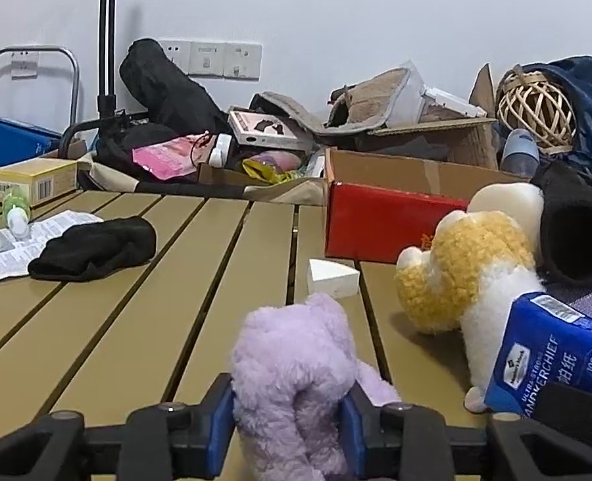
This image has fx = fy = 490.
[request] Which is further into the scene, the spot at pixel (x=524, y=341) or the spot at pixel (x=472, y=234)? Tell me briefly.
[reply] The spot at pixel (x=472, y=234) is further.
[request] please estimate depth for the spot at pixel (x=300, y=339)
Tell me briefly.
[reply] Looks like 13.3 cm.
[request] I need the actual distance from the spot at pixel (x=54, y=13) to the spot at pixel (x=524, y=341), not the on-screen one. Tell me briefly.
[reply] 134.4 cm
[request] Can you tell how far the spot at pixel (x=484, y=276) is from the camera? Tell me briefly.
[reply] Roughly 24.9 cm.
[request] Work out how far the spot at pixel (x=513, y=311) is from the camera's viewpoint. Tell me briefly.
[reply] Roughly 19.8 cm from the viewpoint.
